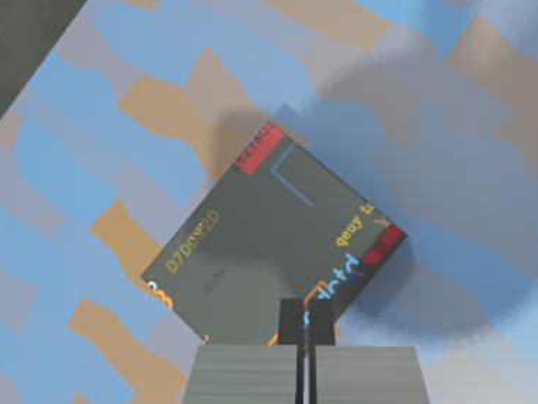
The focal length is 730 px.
[request] Sideways move to line up with the box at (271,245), please. (Unit: cm)
[reply] Left 1.3 cm
[request] In this image, how far are the gripper's fingertips from the point at (486,137)?
1: 18.9 cm
2: 8.7 cm
[reply] 1
[request] From the fingertips, how far forward (along the gripper axis) is the box?
1: 6.9 cm
2: 12.8 cm
3: 23.8 cm
4: 3.7 cm
[reply] 2
